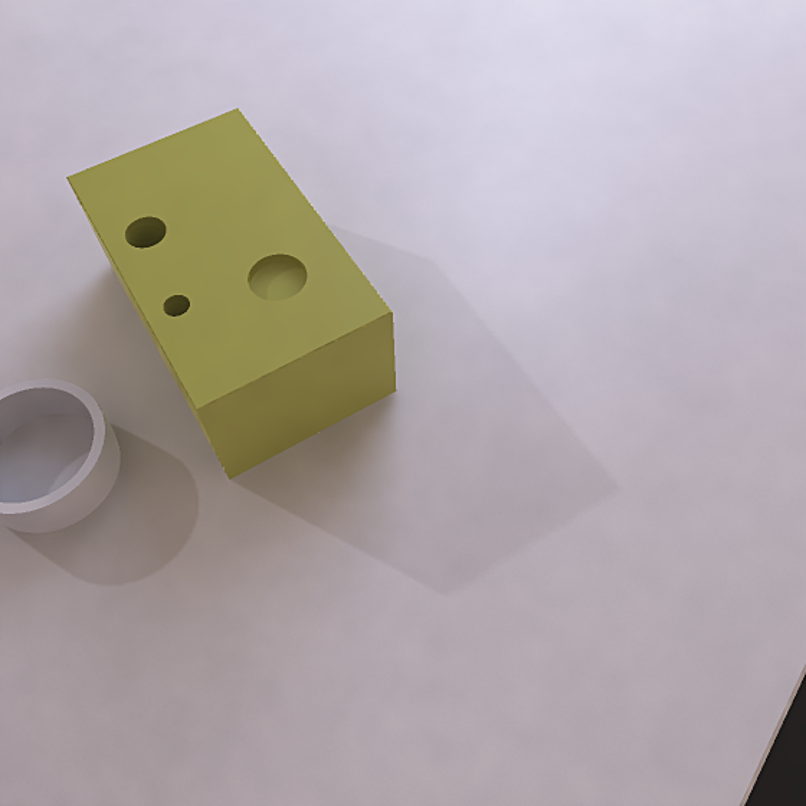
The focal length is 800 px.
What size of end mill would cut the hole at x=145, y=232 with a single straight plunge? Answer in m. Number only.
0.018
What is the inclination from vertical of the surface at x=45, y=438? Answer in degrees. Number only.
90
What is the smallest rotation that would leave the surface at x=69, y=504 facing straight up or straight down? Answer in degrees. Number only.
89
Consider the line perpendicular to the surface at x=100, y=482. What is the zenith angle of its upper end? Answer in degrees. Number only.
87
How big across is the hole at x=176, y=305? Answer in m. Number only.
0.011
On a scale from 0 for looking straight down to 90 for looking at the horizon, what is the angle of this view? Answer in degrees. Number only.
30
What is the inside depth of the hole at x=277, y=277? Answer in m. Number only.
0.005
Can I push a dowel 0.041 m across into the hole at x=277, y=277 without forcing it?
no
